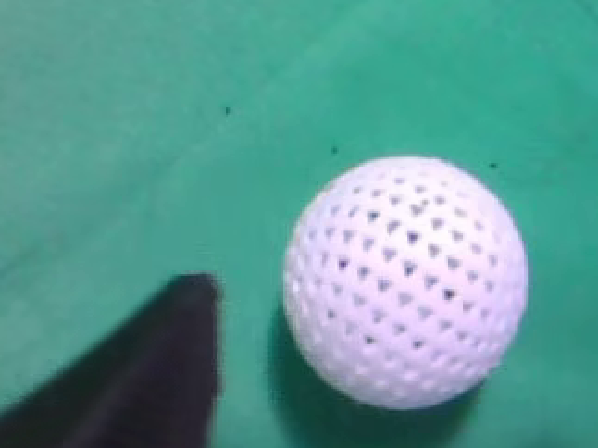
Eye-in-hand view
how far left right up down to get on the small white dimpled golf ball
left: 0.4cm, up: 0.2cm
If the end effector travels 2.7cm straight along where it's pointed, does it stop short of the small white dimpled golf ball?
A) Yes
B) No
B)
